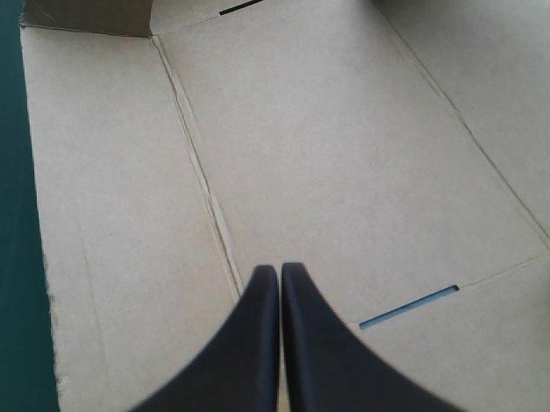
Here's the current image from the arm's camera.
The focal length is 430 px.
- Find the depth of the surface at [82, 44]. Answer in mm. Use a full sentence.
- The z-distance from the camera to the surface at [82, 44] is 352 mm.
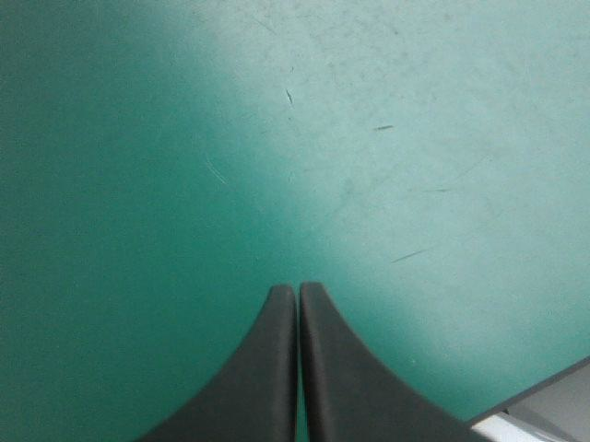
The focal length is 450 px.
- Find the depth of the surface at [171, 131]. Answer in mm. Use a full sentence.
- The z-distance from the camera to the surface at [171, 131] is 230 mm.
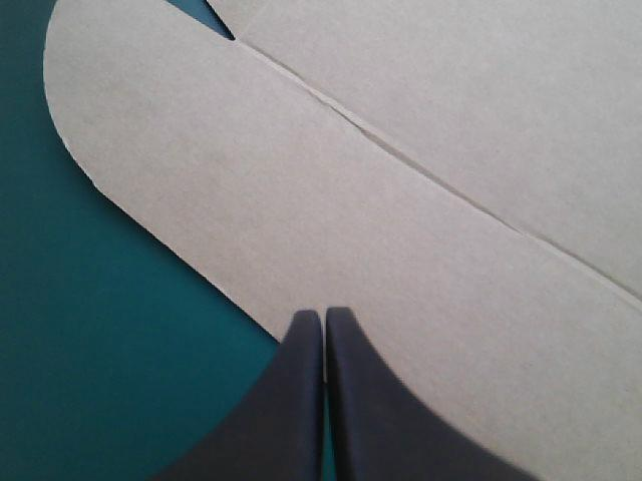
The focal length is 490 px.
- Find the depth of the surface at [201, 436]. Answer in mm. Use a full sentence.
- The z-distance from the camera to the surface at [201, 436] is 196 mm.
